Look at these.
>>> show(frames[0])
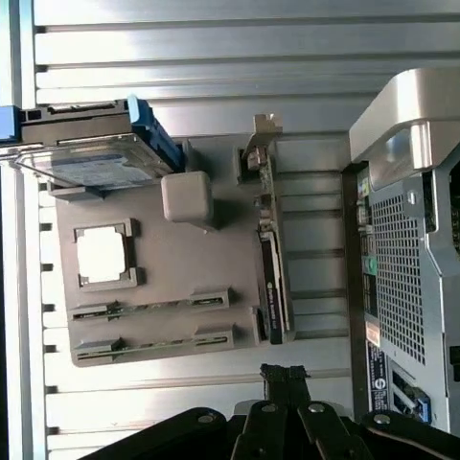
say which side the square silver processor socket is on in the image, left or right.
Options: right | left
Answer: left
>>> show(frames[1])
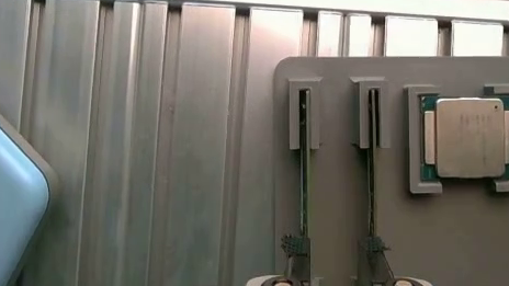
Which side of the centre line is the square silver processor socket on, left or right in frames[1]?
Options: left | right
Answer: right
